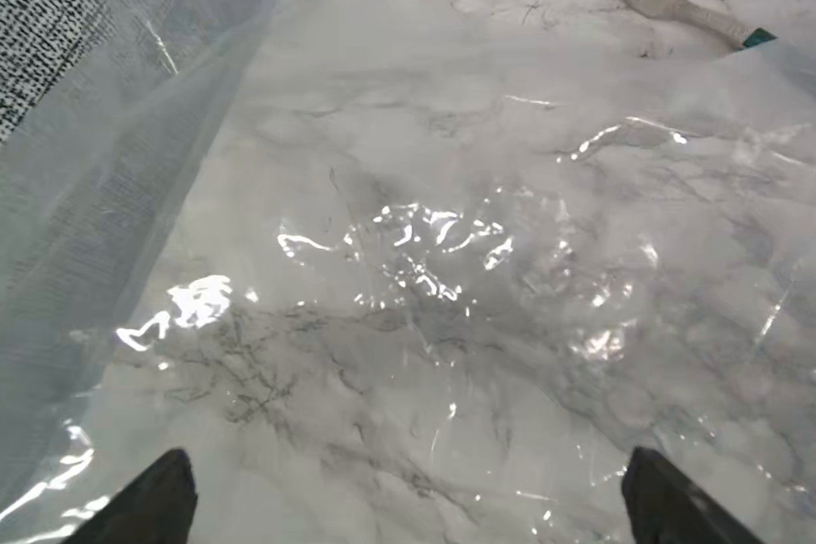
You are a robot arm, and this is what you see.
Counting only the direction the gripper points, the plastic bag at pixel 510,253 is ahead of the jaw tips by 12.0 cm.
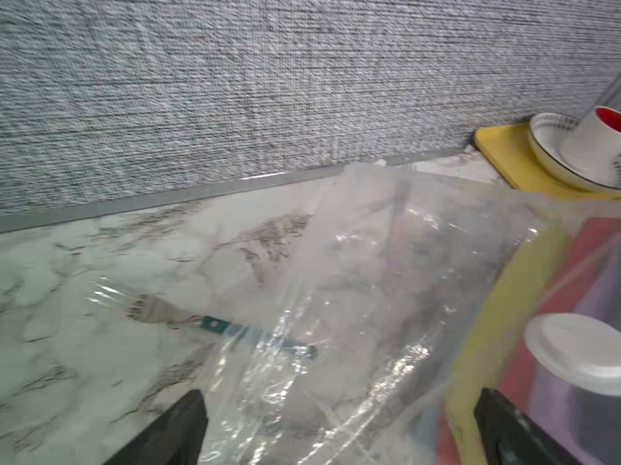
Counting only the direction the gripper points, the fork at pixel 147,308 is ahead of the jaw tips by 15.0 cm.
